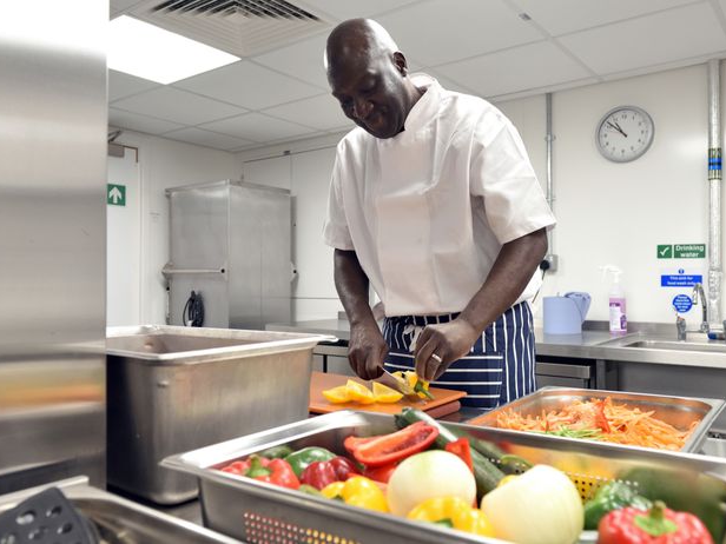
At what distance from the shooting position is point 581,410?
4.23 feet

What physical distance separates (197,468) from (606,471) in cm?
45

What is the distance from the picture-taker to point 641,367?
3.02m

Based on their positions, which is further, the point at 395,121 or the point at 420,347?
the point at 395,121

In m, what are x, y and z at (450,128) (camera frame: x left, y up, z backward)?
(-0.21, 0.35, -1.49)

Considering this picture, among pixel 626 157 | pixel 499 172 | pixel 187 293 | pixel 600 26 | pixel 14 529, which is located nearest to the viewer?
pixel 14 529

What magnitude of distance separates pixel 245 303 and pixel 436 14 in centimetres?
310

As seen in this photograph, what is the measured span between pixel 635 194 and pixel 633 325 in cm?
82

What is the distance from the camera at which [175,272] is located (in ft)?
17.9

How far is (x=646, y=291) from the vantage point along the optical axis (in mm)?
3753

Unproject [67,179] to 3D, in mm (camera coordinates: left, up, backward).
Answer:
(379, 119, -795)

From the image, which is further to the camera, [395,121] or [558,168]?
[558,168]

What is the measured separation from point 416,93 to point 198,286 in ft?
13.6

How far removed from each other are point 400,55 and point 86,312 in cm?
97

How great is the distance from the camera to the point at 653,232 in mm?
3737

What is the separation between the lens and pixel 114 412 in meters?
0.88

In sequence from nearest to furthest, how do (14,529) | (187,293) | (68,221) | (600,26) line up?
(14,529)
(68,221)
(600,26)
(187,293)

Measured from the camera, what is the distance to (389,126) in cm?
149

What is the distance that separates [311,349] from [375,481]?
1.21ft

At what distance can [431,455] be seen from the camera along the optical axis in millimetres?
641

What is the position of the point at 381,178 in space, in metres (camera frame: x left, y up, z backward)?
(-0.05, 0.25, -1.60)

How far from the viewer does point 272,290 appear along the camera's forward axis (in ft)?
18.0
